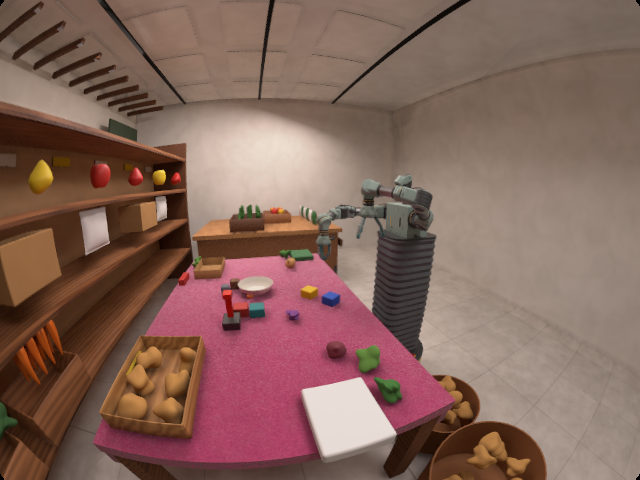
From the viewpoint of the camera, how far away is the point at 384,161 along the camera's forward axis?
5.538 metres

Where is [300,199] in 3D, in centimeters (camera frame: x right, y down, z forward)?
(-43.1, -89.4, 521.3)

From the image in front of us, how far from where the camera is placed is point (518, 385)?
129.7 cm

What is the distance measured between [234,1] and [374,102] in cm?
403.7

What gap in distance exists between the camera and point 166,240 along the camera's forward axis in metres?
3.522

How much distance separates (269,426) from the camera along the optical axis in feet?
2.044

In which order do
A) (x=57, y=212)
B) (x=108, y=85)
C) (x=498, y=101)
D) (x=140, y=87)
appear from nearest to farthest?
(x=57, y=212) < (x=108, y=85) < (x=498, y=101) < (x=140, y=87)

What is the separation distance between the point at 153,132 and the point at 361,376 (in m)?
5.696

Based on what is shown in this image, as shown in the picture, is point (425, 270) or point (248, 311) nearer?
point (248, 311)

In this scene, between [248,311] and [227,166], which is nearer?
[248,311]

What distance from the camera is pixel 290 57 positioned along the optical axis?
9.122 feet

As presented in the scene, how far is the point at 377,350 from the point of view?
916mm

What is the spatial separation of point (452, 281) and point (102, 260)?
4693mm

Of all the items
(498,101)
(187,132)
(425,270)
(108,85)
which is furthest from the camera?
(187,132)

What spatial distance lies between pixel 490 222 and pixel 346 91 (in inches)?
135.93

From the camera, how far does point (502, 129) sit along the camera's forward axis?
2545 mm

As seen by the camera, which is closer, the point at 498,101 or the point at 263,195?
the point at 498,101

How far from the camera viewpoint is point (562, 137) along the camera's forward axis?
1.635 meters

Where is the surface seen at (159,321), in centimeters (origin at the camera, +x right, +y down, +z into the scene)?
(-97.9, 49.7, 117.0)

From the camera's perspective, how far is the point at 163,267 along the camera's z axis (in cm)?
269.7

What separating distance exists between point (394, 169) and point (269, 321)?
17.457 feet

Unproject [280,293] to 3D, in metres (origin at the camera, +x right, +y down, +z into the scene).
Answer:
(-0.282, 0.382, 1.661)

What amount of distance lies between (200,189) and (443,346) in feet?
16.569
